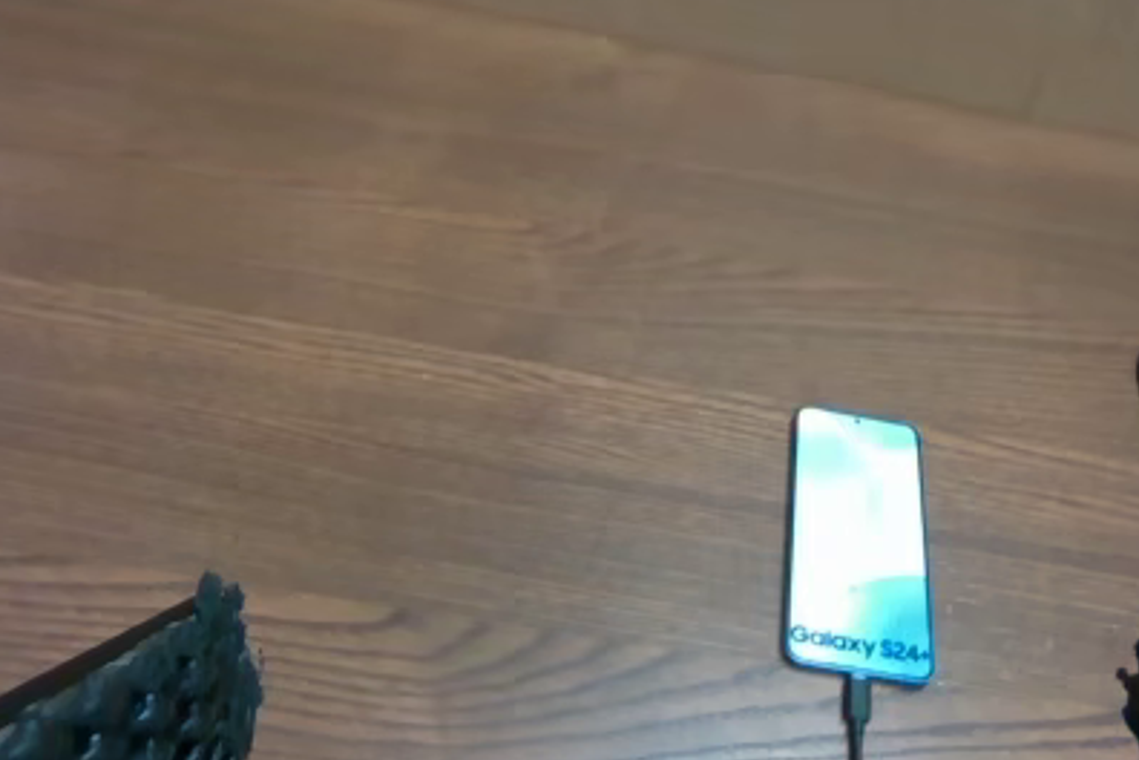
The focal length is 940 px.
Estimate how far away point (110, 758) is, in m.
0.07
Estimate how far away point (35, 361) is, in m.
0.49
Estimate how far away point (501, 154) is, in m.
0.68
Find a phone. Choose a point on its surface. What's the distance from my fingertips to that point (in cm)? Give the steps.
Where the fingertips would meet: pixel (692, 650), depth: about 9.5 cm
Phone: pixel (861, 617), depth: about 46.8 cm
Ahead = object depth - fingertip depth = 46.8 - 9.5 = 37.3 cm
Right of the fingertips: about 8.1 cm
Down from the fingertips: about 11.6 cm
Distance = sqrt(ahead^2 + right^2 + down^2) = sqrt(37.3^2 + 8.1^2 + 11.6^2) = 39.9 cm
